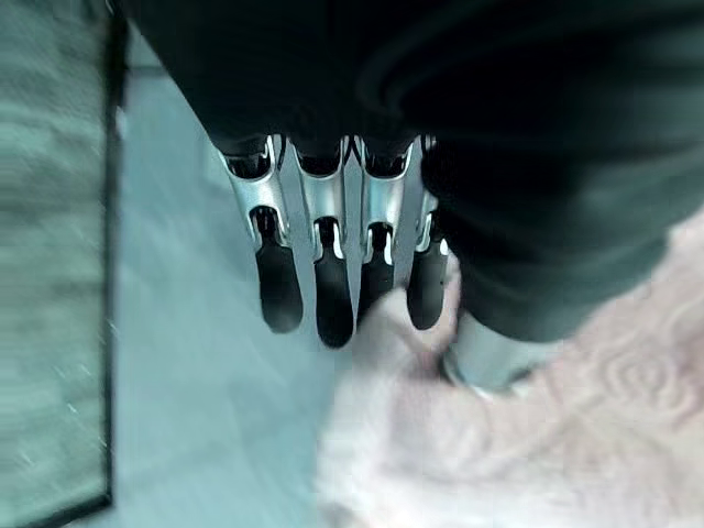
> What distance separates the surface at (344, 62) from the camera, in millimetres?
approx. 64 millimetres
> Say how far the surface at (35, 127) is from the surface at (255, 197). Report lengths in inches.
approx. 27.4 inches
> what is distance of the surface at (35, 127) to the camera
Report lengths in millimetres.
approx. 558 millimetres
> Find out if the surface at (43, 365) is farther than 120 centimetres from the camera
nope
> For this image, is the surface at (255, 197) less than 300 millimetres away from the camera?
yep
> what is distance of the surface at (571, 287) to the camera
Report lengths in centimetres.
approx. 6.7 centimetres
